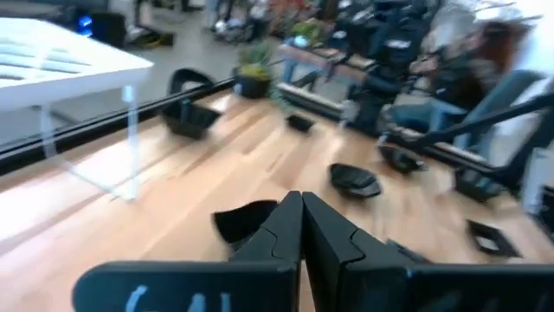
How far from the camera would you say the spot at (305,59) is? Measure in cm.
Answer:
about 187.5 cm
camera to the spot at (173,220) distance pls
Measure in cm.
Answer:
about 30.9 cm
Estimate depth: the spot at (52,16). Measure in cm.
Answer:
about 326.4 cm
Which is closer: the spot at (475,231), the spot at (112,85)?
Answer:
the spot at (112,85)
